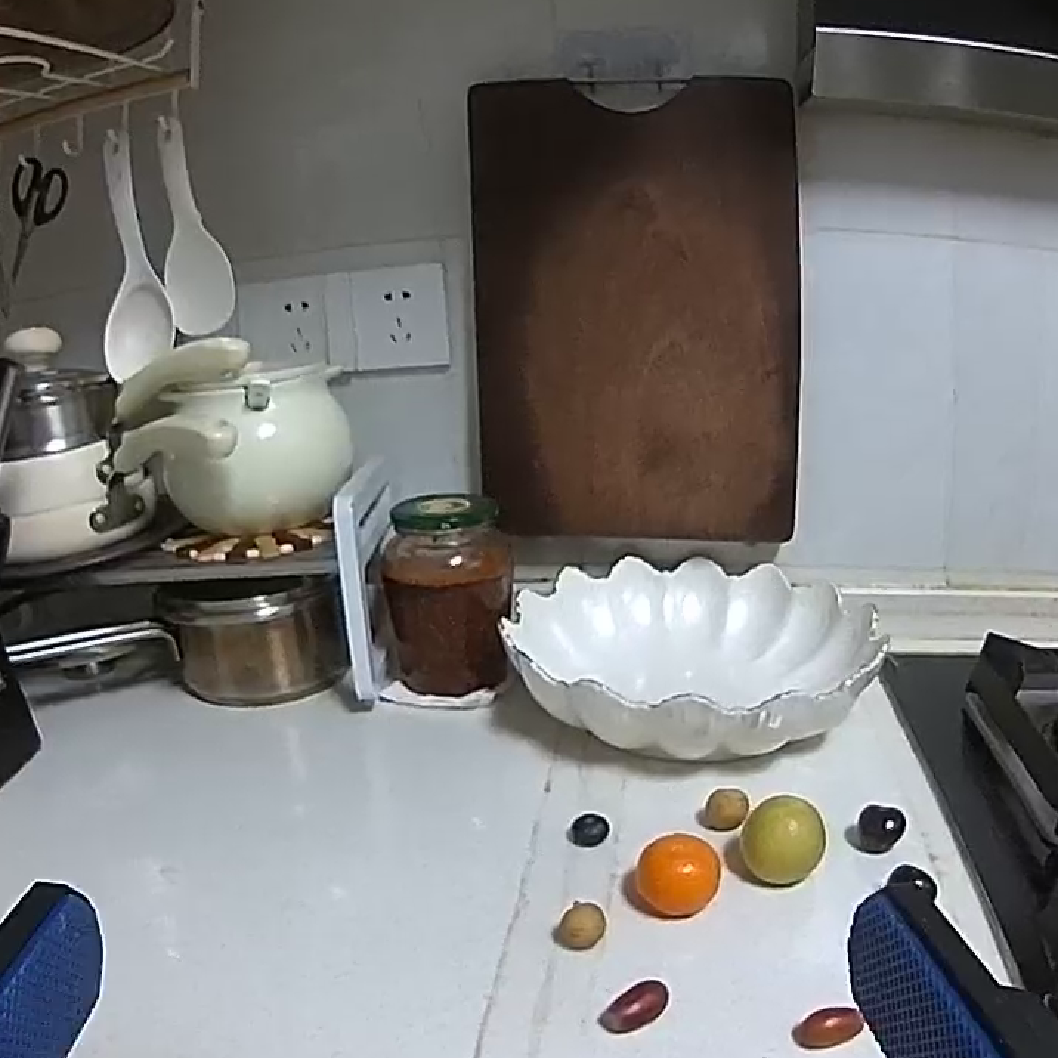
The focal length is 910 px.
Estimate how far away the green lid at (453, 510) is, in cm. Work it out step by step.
Actual span ≈ 8.0 cm
Edge pixels: (390, 518), (496, 506)
Span in the image = √((496 - 390)² + (518 - 506)²) = 107 px
Distance = focal length × actual span / span in the image = 910 × 8.0 / 107 = 68.0 cm
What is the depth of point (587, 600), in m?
0.754
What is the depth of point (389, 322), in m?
0.761
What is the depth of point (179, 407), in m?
0.666
